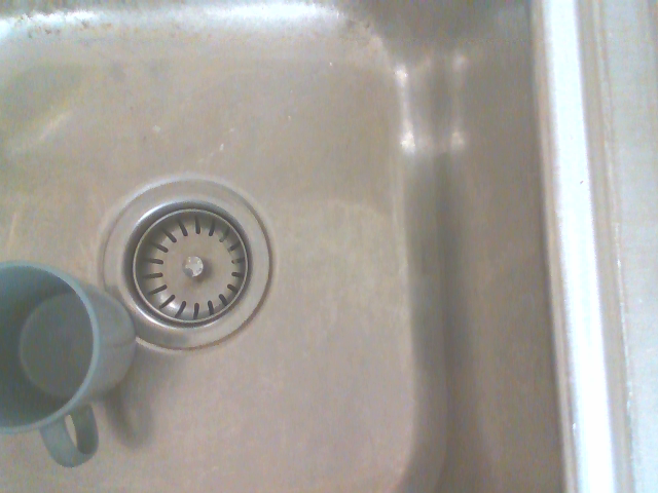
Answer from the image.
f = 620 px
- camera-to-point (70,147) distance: 409 mm
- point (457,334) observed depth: 375 mm
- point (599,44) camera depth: 225 mm
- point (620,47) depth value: 225 mm
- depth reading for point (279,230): 402 mm
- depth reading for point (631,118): 223 mm
